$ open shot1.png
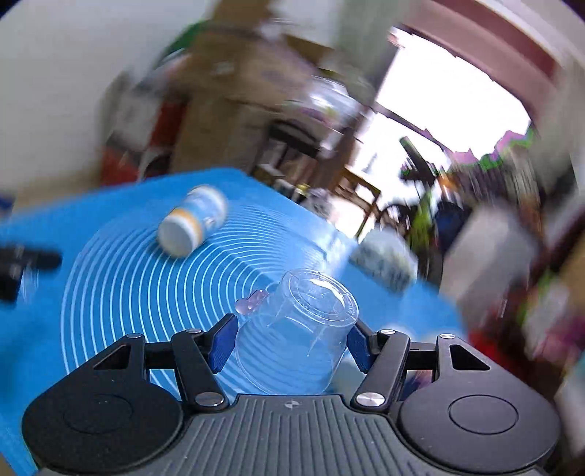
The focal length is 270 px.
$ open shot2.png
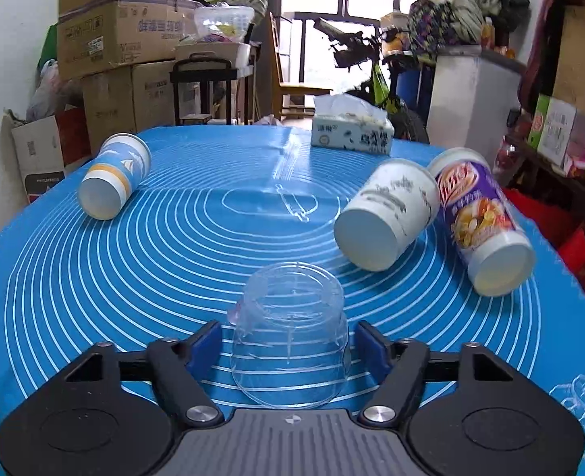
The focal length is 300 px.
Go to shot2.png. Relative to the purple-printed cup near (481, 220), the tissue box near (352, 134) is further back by 25.2 cm.
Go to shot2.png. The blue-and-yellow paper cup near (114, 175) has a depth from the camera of 23.5 cm.
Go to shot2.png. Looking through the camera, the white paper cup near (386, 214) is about 17.9 cm away.
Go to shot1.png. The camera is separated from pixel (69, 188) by 89.7 cm.
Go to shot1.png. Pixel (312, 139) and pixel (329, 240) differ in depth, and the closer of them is pixel (329, 240).
